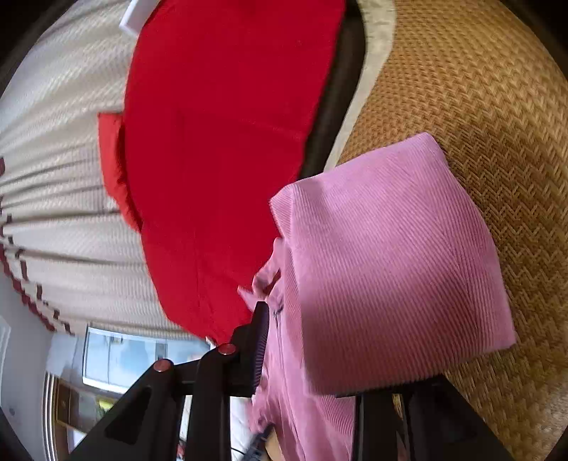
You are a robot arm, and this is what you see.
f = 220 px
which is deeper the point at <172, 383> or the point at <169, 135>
The point at <169, 135>.
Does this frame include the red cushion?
Yes.
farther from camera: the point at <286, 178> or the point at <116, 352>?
The point at <116, 352>.
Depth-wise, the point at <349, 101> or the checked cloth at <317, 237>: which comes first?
Not visible.
